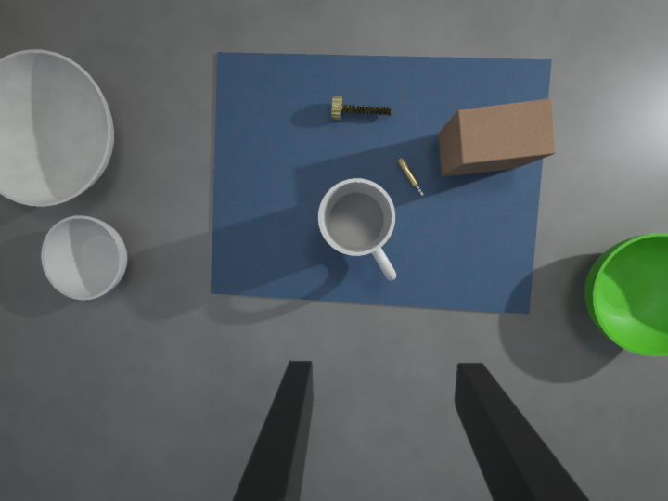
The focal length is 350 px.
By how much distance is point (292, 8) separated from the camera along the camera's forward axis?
1.282 feet

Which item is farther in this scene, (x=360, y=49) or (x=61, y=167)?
(x=61, y=167)

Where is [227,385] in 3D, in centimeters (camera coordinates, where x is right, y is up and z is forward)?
(-12.7, -16.1, 42.3)

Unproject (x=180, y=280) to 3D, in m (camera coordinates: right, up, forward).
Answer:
(-0.182, -0.036, 0.418)

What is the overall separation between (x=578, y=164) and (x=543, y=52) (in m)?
0.12

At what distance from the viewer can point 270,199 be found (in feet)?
1.32

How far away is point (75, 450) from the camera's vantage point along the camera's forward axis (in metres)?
0.44

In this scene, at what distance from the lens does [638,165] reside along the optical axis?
0.38 m

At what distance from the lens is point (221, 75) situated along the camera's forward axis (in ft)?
1.30

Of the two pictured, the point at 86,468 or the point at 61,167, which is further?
the point at 86,468

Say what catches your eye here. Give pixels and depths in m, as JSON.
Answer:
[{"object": "plug", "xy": [409, 174], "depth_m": 0.383}, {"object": "bowl", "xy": [632, 294], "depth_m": 0.383}, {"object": "mug", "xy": [358, 220], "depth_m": 0.394}, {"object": "bolt", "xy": [354, 109], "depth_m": 0.376}, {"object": "box", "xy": [496, 137], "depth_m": 0.308}]

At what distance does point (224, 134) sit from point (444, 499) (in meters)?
0.49

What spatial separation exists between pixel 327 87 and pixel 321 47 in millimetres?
45

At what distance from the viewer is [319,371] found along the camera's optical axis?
1.360 ft

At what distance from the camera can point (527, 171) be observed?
383 mm

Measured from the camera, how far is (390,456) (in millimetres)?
415

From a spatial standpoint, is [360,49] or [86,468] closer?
[360,49]

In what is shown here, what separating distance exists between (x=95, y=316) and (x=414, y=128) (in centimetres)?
43.6
